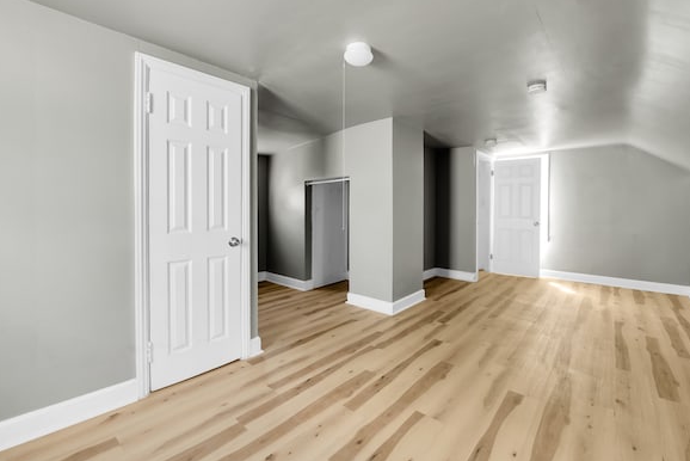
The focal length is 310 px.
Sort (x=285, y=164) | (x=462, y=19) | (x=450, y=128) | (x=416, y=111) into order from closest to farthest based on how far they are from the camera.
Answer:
(x=462, y=19) < (x=416, y=111) < (x=450, y=128) < (x=285, y=164)

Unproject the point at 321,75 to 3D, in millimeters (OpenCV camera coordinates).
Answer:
(-187, -1271, 2490)

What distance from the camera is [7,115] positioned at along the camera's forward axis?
5.45ft

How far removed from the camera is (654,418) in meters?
1.84

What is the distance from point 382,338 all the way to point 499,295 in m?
2.42

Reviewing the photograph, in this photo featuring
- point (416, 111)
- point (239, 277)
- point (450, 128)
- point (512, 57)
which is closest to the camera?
point (512, 57)

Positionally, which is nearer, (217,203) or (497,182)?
(217,203)

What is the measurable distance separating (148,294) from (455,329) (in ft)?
9.25

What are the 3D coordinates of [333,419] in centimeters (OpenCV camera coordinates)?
(-6, 113, 188)

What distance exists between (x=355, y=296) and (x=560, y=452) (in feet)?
8.77

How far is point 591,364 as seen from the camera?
2498mm

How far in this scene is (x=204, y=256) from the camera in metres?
2.38

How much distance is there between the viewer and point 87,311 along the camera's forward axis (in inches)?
75.8

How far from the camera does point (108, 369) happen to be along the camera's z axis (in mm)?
2005

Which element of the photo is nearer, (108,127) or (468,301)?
(108,127)

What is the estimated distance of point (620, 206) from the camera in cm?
482

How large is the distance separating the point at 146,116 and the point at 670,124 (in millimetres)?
4657

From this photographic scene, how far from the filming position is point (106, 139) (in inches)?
77.0

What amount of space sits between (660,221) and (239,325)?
19.9 ft

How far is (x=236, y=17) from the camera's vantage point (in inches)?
69.3

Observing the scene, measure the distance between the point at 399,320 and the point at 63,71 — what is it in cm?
342

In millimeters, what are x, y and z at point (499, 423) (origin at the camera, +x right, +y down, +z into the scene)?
(919, 1140, 1823)

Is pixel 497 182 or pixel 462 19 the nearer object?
pixel 462 19
